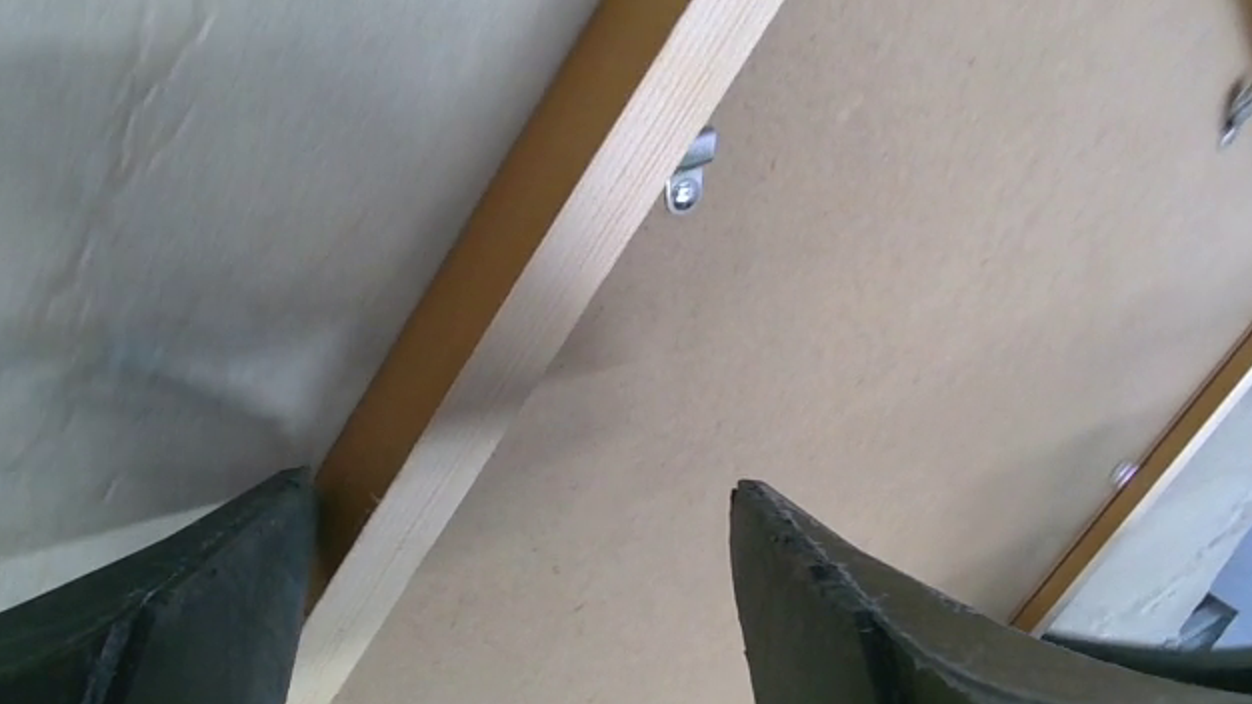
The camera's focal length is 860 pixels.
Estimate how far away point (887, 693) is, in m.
0.078
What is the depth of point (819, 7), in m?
0.154
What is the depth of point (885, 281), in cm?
21.1
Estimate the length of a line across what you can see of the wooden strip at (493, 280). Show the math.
Physical size ~ 2.3 cm
Edge pixels: (451, 253), (569, 329)
Size in pixels = sqrt((569 - 451)**2 + (329 - 253)**2) = 140 px
